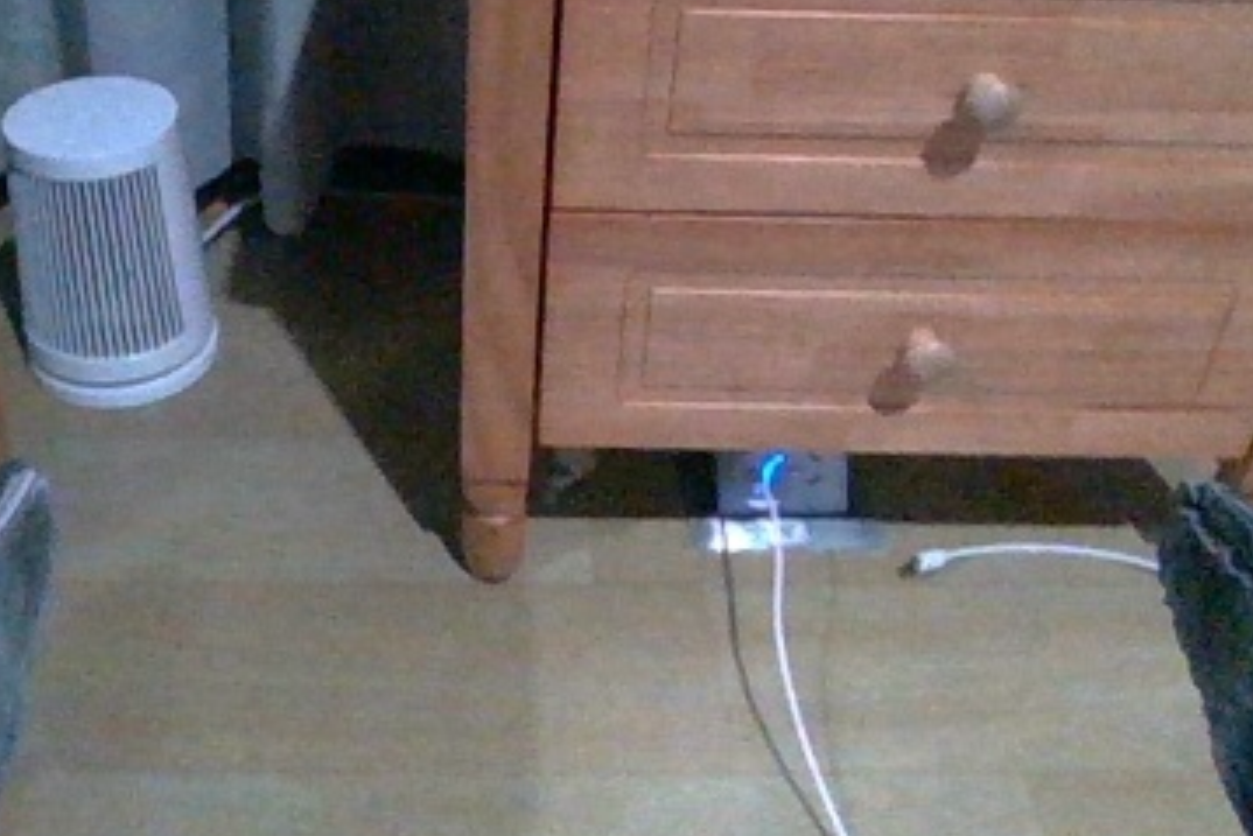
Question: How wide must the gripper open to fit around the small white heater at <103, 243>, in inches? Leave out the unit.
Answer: 4.8

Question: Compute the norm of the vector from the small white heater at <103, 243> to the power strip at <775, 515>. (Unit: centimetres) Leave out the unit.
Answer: 46.4

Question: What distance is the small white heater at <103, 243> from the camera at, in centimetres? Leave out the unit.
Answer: 92.6

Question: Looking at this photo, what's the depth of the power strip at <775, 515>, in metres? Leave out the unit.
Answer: 0.821

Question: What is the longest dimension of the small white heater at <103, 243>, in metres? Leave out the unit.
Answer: 0.229

